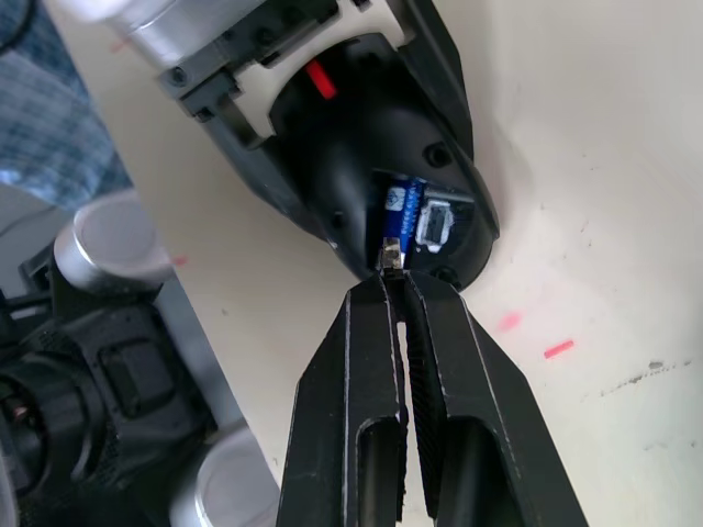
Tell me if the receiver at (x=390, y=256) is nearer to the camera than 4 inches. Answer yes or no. No.
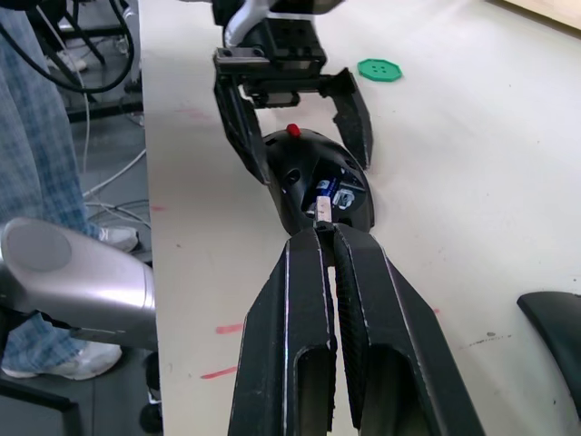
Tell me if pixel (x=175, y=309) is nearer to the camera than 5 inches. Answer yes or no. No.
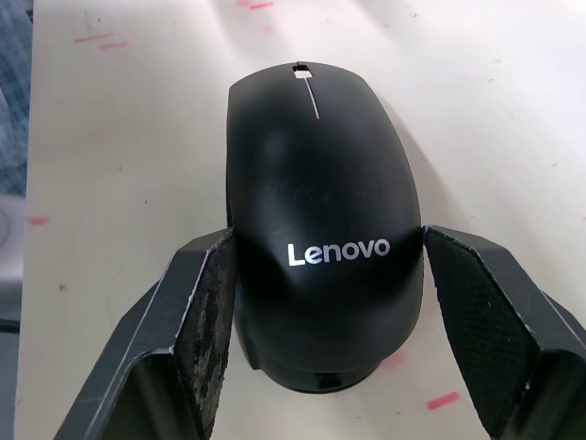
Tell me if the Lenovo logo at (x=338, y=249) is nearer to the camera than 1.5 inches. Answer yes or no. No.
